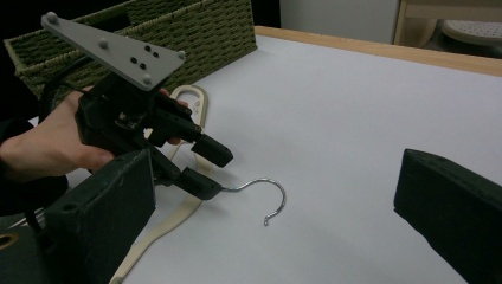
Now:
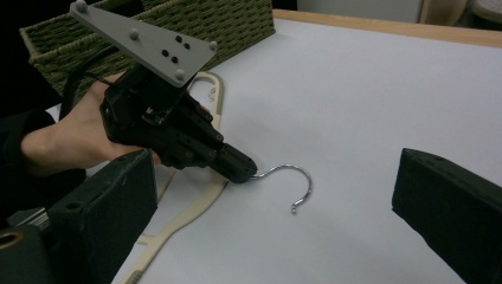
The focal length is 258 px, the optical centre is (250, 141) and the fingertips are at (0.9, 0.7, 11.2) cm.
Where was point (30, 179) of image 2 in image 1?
[10, 185]
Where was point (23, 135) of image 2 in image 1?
[2, 141]
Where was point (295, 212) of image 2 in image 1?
[267, 224]
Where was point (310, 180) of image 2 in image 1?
[284, 193]
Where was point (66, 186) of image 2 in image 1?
[51, 192]
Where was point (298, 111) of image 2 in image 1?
[277, 124]
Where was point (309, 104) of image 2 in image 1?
[287, 117]
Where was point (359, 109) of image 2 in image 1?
[333, 123]
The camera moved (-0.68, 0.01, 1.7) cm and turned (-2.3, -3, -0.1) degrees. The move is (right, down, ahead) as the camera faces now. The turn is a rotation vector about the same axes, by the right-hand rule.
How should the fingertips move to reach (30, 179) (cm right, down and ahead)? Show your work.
Same point in image 1: (10, 185)
Lens distortion: small
Without the rotation = (10, 185) rotated by (2.3, 3, 0.1) degrees = (35, 172)
Disparity in y = 172 - 179 = -7 px, too small to triangulate
Depth ≈ 23.1 cm
Right of the camera ≈ -19.9 cm
Down from the camera ≈ 3.4 cm
From the fingertips = (right, down, depth) - fingertips = (-19.9, 3.4, 23.1) - (0.9, 0.7, 11.2) = (-20.8, 2.7, 11.9) cm
Between the fingers? no
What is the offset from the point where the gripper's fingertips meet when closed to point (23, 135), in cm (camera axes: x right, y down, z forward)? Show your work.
Same point in image 1: (2, 141)
Lens distortion: small
Without the rotation = (2, 141) rotated by (2.3, 3, 0.1) degrees = (27, 130)
Disparity in y = 130 - 135 = -5 px, too small to triangulate
Depth ≈ 22.9 cm
Right of the camera ≈ -20.4 cm
Down from the camera ≈ -0.6 cm
From the fingertips = (right, down, depth) - fingertips = (-20.4, -0.6, 22.9) - (0.9, 0.7, 11.2) = (-21.3, -1.3, 11.7) cm
Between the fingers? no
